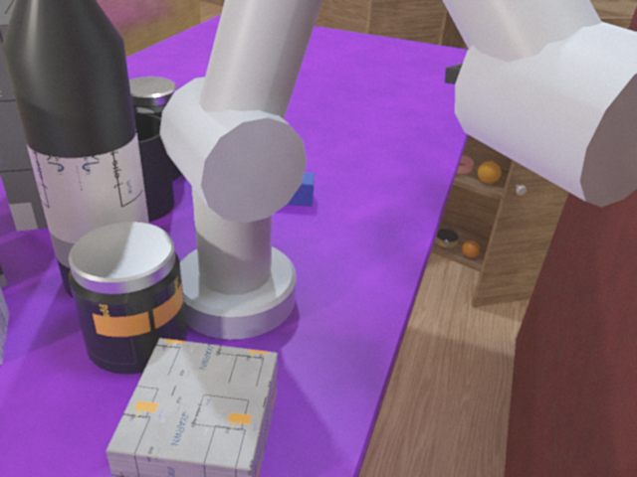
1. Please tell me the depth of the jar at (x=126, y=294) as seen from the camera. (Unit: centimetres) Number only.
42.0
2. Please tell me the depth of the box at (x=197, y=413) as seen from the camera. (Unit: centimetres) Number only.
38.3
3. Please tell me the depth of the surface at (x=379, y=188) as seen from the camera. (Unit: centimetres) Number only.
75.1
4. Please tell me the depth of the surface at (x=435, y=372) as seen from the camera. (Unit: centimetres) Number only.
158.5
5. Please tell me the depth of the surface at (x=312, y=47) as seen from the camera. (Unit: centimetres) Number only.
125.4
